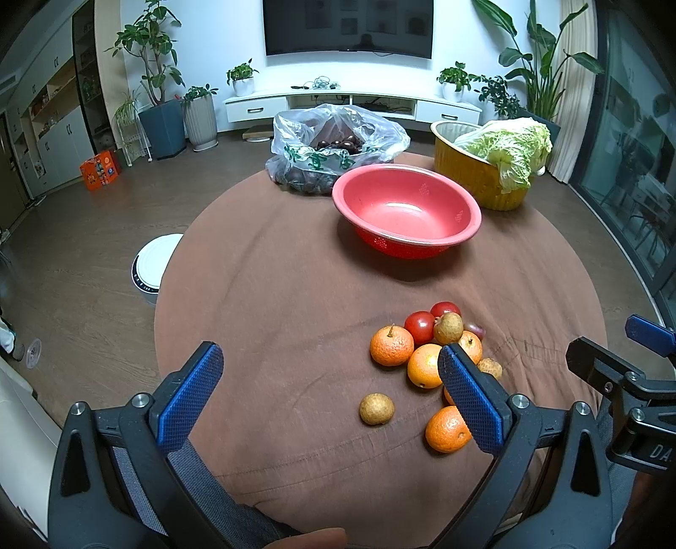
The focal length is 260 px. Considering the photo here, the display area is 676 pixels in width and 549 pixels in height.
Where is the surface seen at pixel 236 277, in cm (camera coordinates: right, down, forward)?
(-11.2, 0.8, 30.0)

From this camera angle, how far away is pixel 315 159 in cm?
36.8

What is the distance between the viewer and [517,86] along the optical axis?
1386mm

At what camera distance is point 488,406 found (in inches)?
2.49

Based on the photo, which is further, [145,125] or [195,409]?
[145,125]

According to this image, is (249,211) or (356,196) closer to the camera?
(356,196)

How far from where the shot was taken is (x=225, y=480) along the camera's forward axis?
0.483 feet

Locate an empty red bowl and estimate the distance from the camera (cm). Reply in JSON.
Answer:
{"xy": [406, 209], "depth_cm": 38.8}

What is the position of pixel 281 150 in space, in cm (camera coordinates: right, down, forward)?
(-8.0, -19.7, 39.1)

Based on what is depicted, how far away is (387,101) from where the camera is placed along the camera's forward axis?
5.900ft

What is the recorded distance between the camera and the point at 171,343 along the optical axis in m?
0.23

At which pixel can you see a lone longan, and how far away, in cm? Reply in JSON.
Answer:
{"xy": [376, 408], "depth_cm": 17.7}

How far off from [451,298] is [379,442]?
0.567ft

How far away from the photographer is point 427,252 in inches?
11.15

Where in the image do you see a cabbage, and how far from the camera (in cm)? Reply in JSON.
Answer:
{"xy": [513, 148], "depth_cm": 28.0}

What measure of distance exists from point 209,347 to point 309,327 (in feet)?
0.53

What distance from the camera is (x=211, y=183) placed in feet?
5.02

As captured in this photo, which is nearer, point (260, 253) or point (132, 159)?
point (260, 253)

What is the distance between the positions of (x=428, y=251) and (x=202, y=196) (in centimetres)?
151.9

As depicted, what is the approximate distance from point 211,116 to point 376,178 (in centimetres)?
215.7
